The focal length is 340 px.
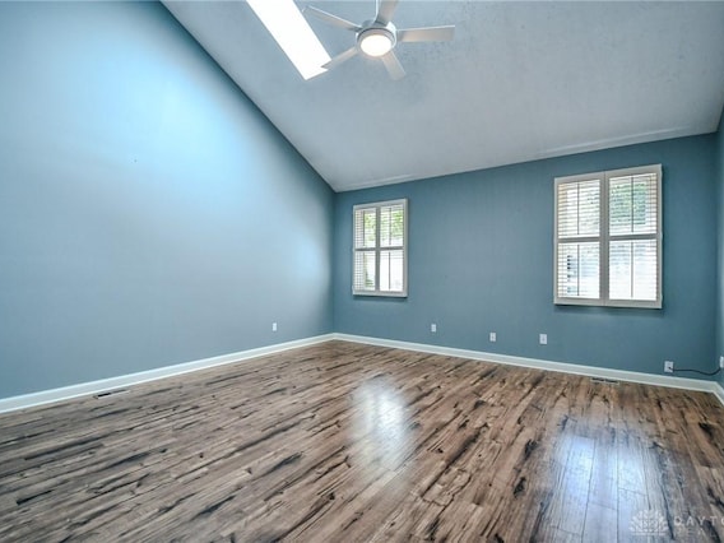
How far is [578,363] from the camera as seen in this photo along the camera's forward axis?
4.09 m

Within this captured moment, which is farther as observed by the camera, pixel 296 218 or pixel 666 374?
pixel 296 218

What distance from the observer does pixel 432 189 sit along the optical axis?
5.32 m

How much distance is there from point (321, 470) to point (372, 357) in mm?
2899

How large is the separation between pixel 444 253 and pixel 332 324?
97.3 inches

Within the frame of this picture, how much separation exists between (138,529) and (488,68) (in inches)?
178

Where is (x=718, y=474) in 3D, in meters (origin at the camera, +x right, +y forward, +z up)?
(2.09, 1.97, -1.19)

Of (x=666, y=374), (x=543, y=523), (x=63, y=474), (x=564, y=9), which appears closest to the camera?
(x=543, y=523)

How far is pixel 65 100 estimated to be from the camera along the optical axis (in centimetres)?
321

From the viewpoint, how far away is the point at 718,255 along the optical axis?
340 cm

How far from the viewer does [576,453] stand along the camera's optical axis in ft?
7.32

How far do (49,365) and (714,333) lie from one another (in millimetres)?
6480

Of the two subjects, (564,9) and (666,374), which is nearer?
(564,9)

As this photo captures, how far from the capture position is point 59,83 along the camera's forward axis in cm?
317

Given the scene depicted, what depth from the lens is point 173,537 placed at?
1.49 metres

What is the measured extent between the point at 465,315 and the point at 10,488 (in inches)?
183

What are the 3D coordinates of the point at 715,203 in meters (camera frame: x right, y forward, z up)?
(3.63, 3.46, 0.70)

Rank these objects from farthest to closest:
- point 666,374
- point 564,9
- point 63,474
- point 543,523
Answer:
point 666,374 > point 564,9 > point 63,474 > point 543,523

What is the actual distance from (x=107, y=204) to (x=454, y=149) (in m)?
4.18

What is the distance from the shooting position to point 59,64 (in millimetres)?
3162

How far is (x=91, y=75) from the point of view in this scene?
11.0ft

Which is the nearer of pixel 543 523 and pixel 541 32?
pixel 543 523

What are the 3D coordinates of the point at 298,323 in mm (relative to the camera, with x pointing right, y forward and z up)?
(-1038, 5566, -851)
